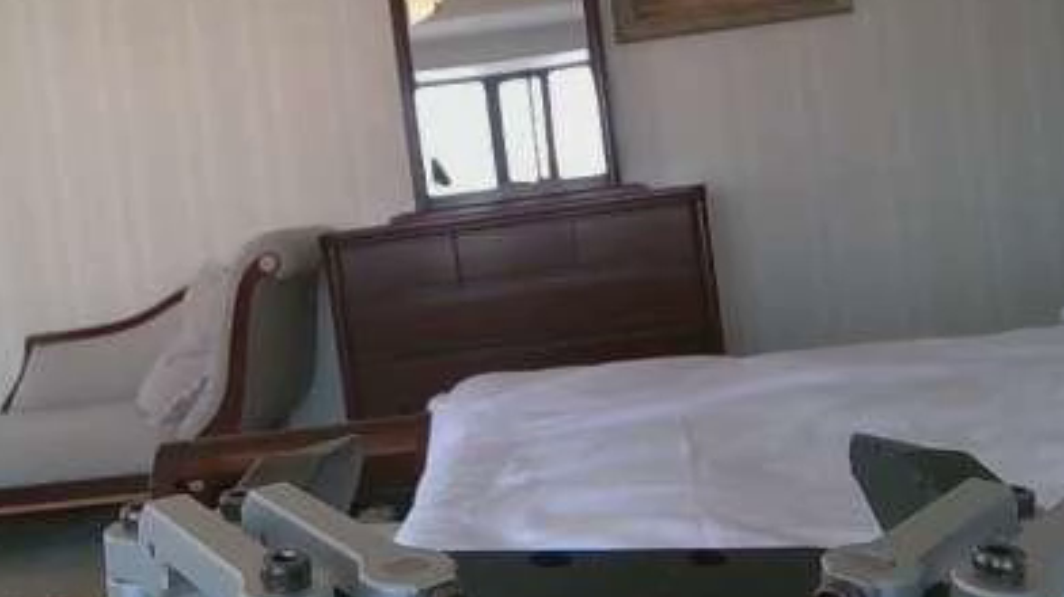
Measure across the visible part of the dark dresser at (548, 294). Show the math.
Real size ≈ 113.8 cm
Endpoints: (337, 325), (713, 270)
Size in the image = √((713 − 337)² + (325 − 270)²) = 380 px
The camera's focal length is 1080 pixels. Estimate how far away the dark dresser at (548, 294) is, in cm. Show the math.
Depth = focal length × real size / size in the image = 1080 × 113.8 / 380 = 323.4 cm
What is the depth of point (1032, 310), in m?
3.634
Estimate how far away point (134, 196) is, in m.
3.728
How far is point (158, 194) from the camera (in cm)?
372.6
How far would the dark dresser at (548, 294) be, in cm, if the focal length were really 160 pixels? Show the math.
Depth = focal length × real size / size in the image = 160 × 113.8 / 380 = 47.9 cm
